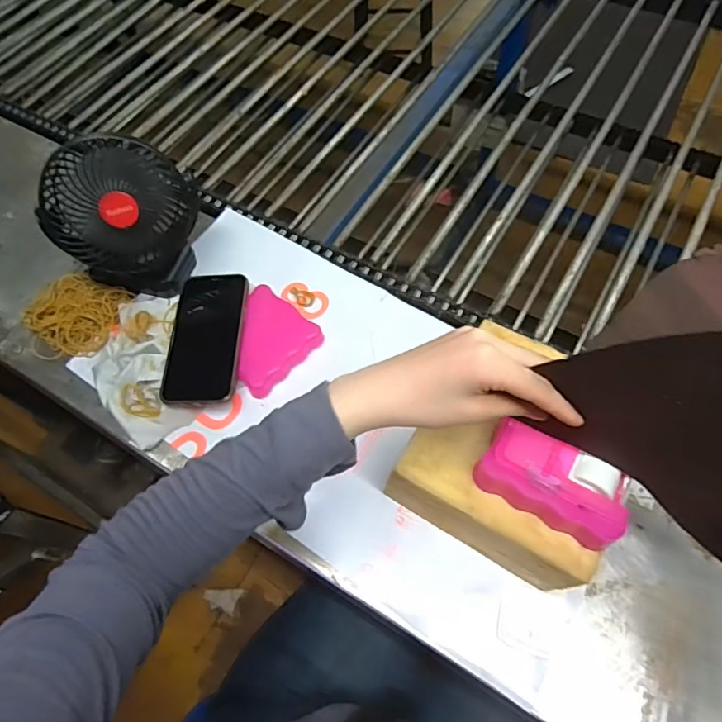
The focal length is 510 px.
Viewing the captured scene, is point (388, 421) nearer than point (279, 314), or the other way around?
point (388, 421)

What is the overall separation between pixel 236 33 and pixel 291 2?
0.13m

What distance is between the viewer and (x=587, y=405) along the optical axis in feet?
1.09

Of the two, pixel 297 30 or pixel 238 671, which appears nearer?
pixel 238 671

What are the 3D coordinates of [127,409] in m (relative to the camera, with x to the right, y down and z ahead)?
(-0.253, 0.052, 0.556)

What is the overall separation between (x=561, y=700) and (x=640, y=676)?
0.07 m

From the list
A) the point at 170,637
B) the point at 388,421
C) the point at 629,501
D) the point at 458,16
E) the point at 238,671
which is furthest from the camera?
the point at 170,637

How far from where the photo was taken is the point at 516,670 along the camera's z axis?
452 millimetres

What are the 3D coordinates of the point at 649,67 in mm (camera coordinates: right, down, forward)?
(457, -465, 813)

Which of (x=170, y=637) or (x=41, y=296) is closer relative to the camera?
(x=41, y=296)

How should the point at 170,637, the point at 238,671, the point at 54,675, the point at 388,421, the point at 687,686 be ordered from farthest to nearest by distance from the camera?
the point at 170,637, the point at 238,671, the point at 687,686, the point at 388,421, the point at 54,675

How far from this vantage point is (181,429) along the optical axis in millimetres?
554

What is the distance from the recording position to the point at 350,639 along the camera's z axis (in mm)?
571

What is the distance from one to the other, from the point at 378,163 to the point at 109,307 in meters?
0.48

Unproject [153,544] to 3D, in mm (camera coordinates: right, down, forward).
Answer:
(-136, 120, 336)

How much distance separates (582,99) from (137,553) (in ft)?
2.81

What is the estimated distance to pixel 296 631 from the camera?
0.58m

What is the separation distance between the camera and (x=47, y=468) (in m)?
1.15

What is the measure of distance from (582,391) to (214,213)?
21.44 inches

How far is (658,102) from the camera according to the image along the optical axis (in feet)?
2.55

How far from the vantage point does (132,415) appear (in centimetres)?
55.5

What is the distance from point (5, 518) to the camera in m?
0.59

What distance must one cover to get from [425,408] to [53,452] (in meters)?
1.10
